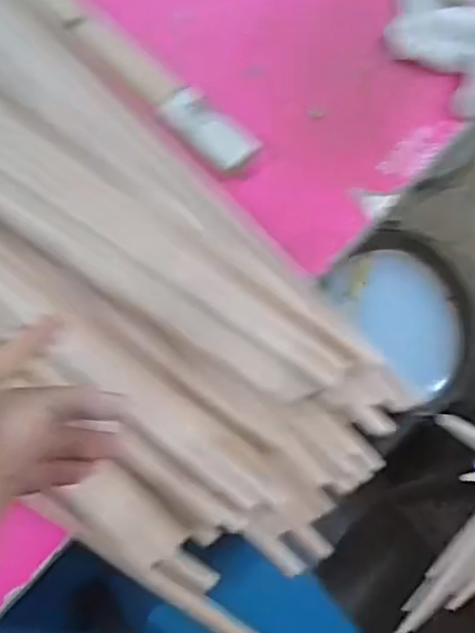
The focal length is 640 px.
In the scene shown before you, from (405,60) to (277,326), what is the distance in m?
0.27

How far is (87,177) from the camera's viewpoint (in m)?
0.47

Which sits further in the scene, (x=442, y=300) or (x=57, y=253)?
(x=442, y=300)

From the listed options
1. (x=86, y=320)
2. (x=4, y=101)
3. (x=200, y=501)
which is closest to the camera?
(x=200, y=501)

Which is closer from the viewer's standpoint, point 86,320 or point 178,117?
point 86,320

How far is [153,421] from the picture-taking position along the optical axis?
40.8 cm

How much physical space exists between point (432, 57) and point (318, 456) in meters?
0.34

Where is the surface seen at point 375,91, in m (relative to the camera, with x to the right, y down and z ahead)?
(0.114, -0.186, 0.513)

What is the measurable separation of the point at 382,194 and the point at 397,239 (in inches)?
22.01

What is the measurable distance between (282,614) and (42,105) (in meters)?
0.42

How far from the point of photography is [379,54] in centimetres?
51.8

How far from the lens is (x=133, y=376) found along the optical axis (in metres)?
0.42

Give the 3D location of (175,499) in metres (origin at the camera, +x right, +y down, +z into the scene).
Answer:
(-0.037, 0.109, 0.396)

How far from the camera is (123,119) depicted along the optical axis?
1.623 ft

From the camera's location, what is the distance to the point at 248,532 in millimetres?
403

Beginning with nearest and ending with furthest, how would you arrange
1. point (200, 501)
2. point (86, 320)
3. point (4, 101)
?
point (200, 501) → point (86, 320) → point (4, 101)

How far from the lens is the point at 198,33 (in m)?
0.52

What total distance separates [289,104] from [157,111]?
0.10 metres

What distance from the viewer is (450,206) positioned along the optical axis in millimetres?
1235

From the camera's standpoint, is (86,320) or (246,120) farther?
(246,120)

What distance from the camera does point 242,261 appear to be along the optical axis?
0.44 meters

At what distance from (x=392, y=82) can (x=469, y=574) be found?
459 millimetres

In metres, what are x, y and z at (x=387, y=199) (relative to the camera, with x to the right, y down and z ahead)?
(0.118, -0.092, 0.497)
